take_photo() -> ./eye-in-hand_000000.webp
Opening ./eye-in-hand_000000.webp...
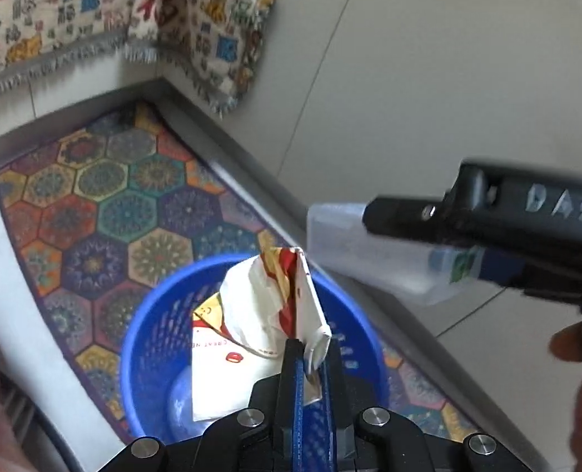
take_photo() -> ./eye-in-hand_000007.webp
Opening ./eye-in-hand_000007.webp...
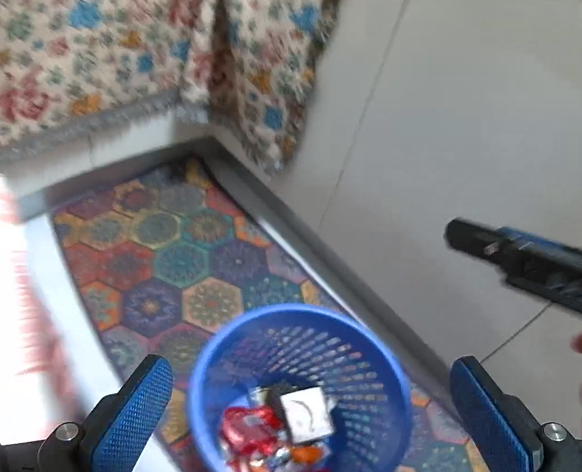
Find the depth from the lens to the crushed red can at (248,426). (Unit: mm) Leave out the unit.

445

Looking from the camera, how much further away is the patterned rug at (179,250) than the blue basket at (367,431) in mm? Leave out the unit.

378

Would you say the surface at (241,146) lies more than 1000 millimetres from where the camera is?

Nope

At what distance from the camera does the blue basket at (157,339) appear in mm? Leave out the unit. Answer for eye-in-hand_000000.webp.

339

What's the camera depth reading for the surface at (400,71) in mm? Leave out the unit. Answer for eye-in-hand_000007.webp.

451

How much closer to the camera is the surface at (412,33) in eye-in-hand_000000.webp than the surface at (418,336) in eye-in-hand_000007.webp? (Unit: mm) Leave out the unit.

236

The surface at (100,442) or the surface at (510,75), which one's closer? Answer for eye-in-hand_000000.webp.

surface at (510,75)

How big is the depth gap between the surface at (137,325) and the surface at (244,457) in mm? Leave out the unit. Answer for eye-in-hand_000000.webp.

224

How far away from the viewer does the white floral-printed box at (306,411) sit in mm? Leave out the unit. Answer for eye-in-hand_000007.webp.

453

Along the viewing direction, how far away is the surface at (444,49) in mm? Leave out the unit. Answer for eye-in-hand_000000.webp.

320

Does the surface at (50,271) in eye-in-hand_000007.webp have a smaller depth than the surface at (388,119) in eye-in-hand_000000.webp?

Nope

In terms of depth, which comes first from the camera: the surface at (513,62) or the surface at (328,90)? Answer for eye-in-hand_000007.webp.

surface at (513,62)

